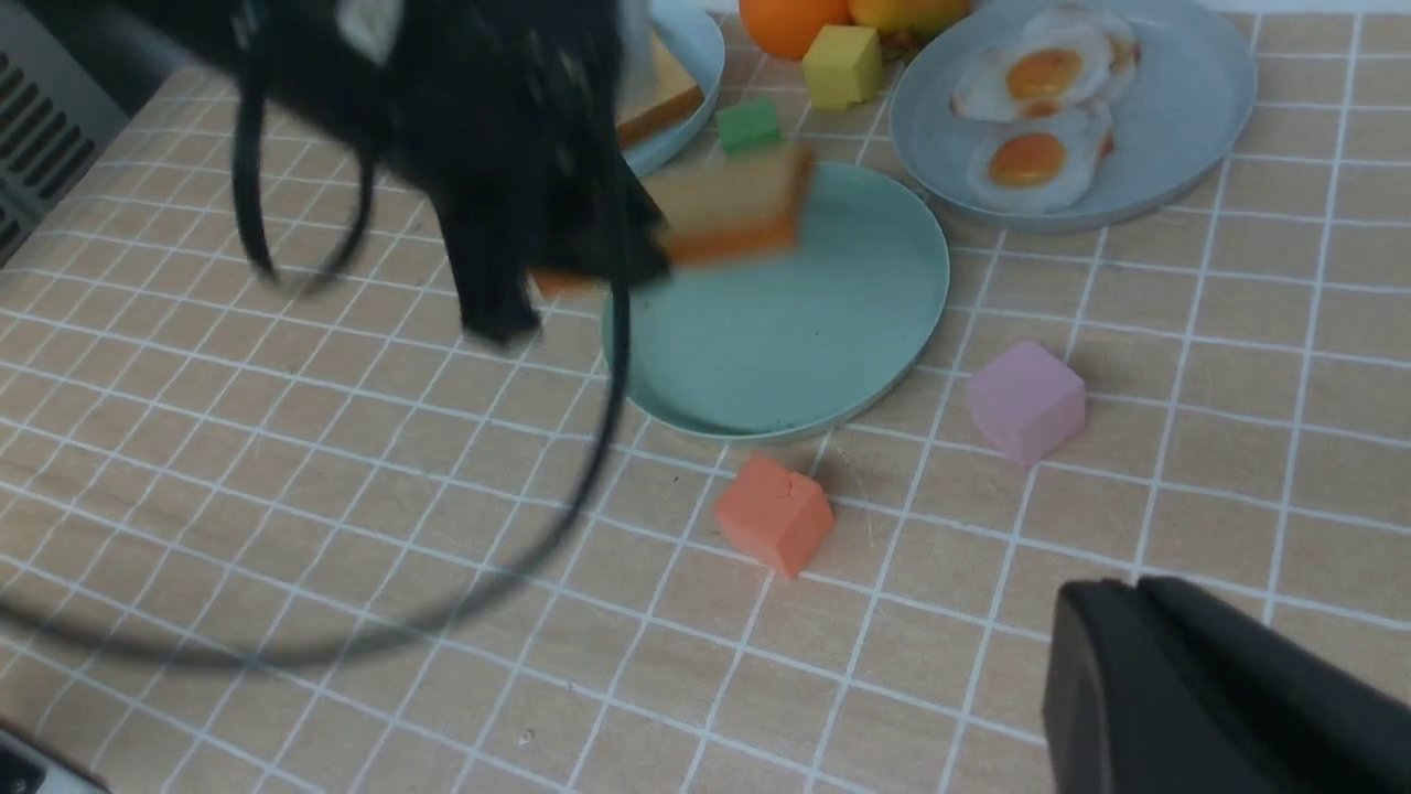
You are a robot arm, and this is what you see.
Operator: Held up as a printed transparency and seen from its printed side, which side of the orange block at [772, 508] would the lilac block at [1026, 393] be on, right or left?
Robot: right
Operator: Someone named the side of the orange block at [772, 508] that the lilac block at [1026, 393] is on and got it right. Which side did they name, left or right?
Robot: right
